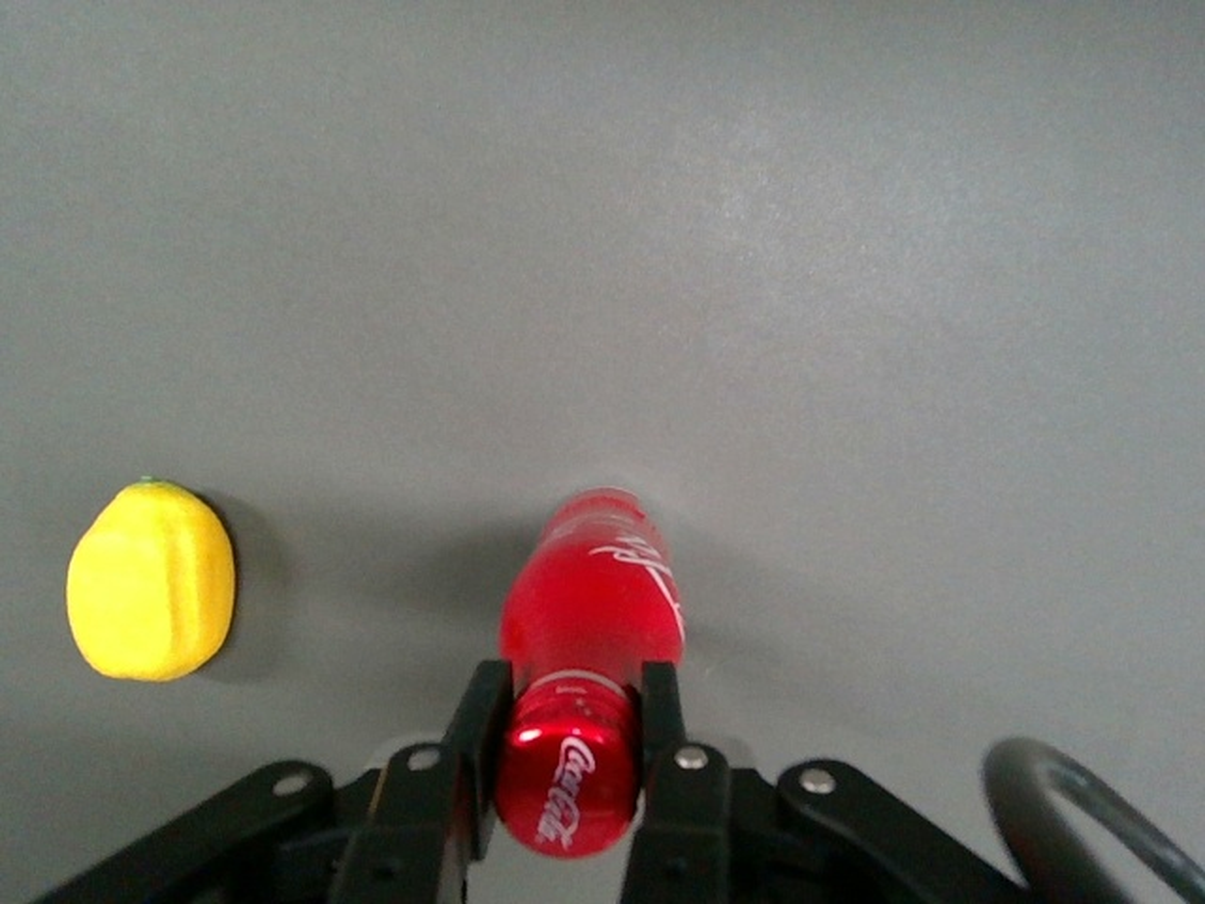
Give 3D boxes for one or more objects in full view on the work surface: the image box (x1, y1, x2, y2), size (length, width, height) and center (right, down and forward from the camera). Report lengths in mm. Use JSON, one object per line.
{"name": "yellow lemon", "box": [66, 478, 235, 680], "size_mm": [73, 49, 41], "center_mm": [-174, 48, 288]}

